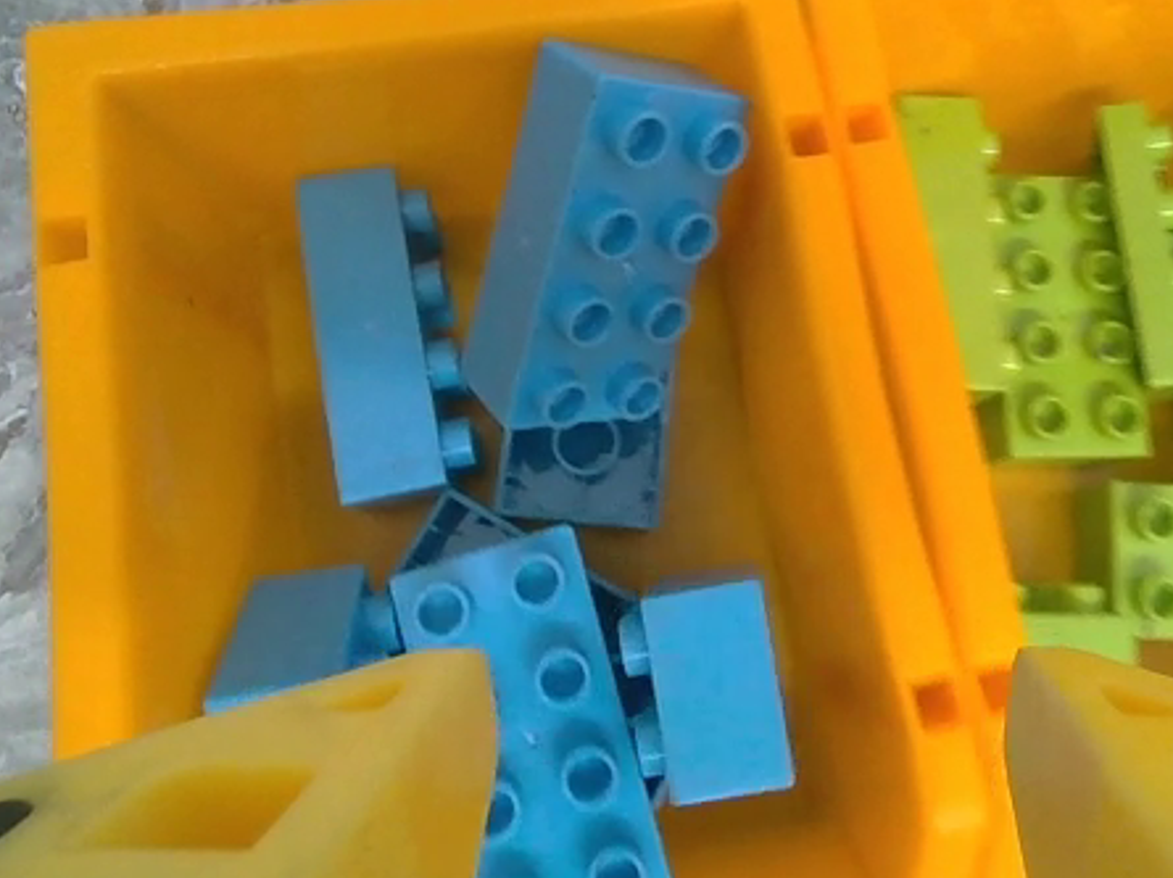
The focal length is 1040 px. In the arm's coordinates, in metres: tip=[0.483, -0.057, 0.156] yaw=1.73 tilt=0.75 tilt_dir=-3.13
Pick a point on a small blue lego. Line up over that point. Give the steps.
Small blue lego: pixel (309, 626)
Where the gripper would land: (686, 677)
Offset right in the picture ≈ -0.059 m
Offset up in the picture ≈ 0.007 m
Picture right, in the arm's axes = (cos(yaw), sin(yaw)) = (cos(1.73), sin(1.73)) = (-0.159, 0.987)
Picture up, in the arm's axes = (-sin(yaw), cos(yaw)) = (-0.987, -0.159)
Move = offset right · picture right + offset up · picture up = -0.059 · (-0.159, 0.987) + 0.007 · (-0.987, -0.159) = (0.002, -0.059) m
New position = tip + move = (0.483, -0.057) + (0.002, -0.059) = (0.485, -0.116) m
Distance to move = √(0.002² + (-0.059)²) = 0.059 m
Lined up before the move (within 0.02 m)? 0.059 ≥ 0.02, so no
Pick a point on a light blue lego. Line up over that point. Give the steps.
Light blue lego: pixel (631, 146)
Where the gripper would land: (686, 677)
Offset right in the picture ≈ -0.010 m
Offset up in the picture ≈ 0.081 m
Picture right, in the arm's axes = (cos(yaw), sin(yaw)) = (cos(1.73), sin(1.73)) = (-0.159, 0.987)
Picture up, in the arm's axes = (-sin(yaw), cos(yaw)) = (-0.987, -0.159)
Move = offset right · picture right + offset up · picture up = -0.010 · (-0.159, 0.987) + 0.081 · (-0.987, -0.159) = (-0.078, -0.023) m
New position = tip + move = (0.483, -0.057) + (-0.078, -0.023) = (0.405, -0.080) m
Distance to move = √((-0.078)² + (-0.023)²) = 0.081 m
Lined up before the move (within 0.02 m)? 0.081 ≥ 0.02, so no
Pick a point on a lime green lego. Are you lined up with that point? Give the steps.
Lime green lego: pixel (1171, 547)
Where the gripper would land: (686, 677)
Offset right in the picture ≈ 0.104 m
Offset up in the picture ≈ 0.024 m
Picture right, in the arm's axes = (cos(yaw), sin(yaw)) = (cos(1.73), sin(1.73)) = (-0.159, 0.987)
Picture up, in the arm's axes = (-sin(yaw), cos(yaw)) = (-0.987, -0.159)
Move = offset right · picture right + offset up · picture up = 0.104 · (-0.159, 0.987) + 0.024 · (-0.987, -0.159) = (-0.040, 0.099) m
New position = tip + move = (0.483, -0.057) + (-0.040, 0.099) = (0.443, 0.042) m
Distance to move = √((-0.040)² + 0.099²) = 0.107 m
Lined up (within 0.02 m)? 0.107 ≥ 0.02, so no
